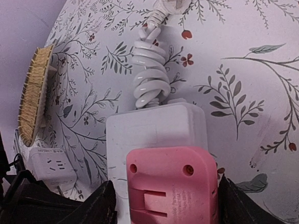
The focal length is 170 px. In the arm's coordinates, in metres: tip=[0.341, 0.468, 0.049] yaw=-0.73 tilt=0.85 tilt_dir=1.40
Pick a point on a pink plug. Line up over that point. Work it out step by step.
Pink plug: pixel (171, 188)
Going straight down, the gripper lands at: (166, 189)
Gap right in the image ≈ 0.008 m
Gap up in the image ≈ 0.003 m
Image right, in the arm's axes = (cos(yaw), sin(yaw)) = (cos(-0.73), sin(-0.73)) = (0.745, -0.667)
Image up, in the arm's axes = (-sin(yaw), cos(yaw)) = (0.667, 0.745)
Move = gap right × image right + gap up × image up = 0.008 × (0.745, -0.667) + 0.003 × (0.667, 0.745) = (0.008, -0.003) m
Goal = tip + move = (0.341, 0.468) + (0.008, -0.003) = (0.349, 0.465) m
Distance to move = √(0.008² + (-0.003)²) = 0.009 m
Already lined up (within 0.02 m)? 0.009 < 0.02, so yes
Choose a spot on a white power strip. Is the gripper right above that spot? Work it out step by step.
White power strip: pixel (153, 127)
Going straight down, the gripper lands at: (166, 189)
Gap right in the image ≈ -0.013 m
Gap up in the image ≈ 0.038 m
Image right, in the arm's axes = (cos(yaw), sin(yaw)) = (cos(-0.73), sin(-0.73)) = (0.745, -0.667)
Image up, in the arm's axes = (-sin(yaw), cos(yaw)) = (0.667, 0.745)
Move = gap right × image right + gap up × image up = -0.013 × (0.745, -0.667) + 0.038 × (0.667, 0.745) = (0.016, 0.037) m
Goal = tip + move = (0.341, 0.468) + (0.016, 0.037) = (0.357, 0.505) m
Distance to move = √(0.016² + 0.037²) = 0.040 m
Lined up (within 0.02 m)? 0.040 ≥ 0.02, so no
